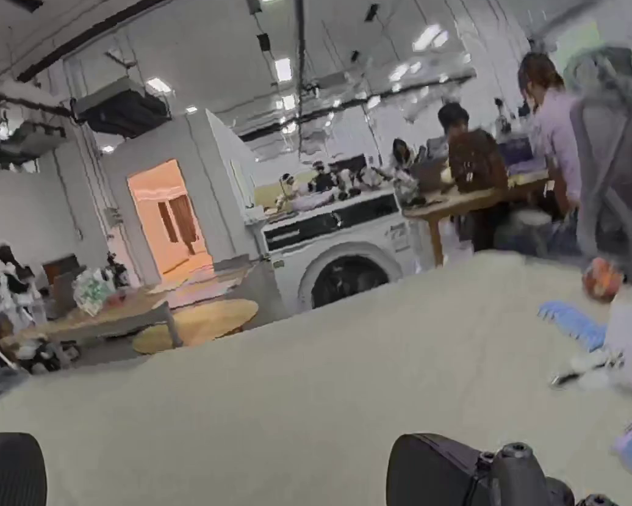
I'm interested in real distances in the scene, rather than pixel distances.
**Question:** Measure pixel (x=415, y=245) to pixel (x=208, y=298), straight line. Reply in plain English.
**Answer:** The vector from pixel (x=415, y=245) to pixel (x=208, y=298) has a length of 3.44 m.

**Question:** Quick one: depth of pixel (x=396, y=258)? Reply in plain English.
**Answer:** The distance between the lens and pixel (x=396, y=258) is 1.46 m.

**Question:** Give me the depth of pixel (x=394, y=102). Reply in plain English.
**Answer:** Pixel (x=394, y=102) lies at roughly 8.01 m from the camera.

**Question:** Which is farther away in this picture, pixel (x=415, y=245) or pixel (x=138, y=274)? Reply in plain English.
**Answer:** Comparing how far pixel (x=415, y=245) and pixel (x=138, y=274) are from the camera, the farther is pixel (x=138, y=274).

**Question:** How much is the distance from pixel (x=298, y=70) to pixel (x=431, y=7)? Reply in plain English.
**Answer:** Taking depth into account, pixel (x=298, y=70) and pixel (x=431, y=7) are 3.26 m apart.

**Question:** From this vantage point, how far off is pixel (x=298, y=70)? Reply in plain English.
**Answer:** Pixel (x=298, y=70) sits 6.98 m from the camera.

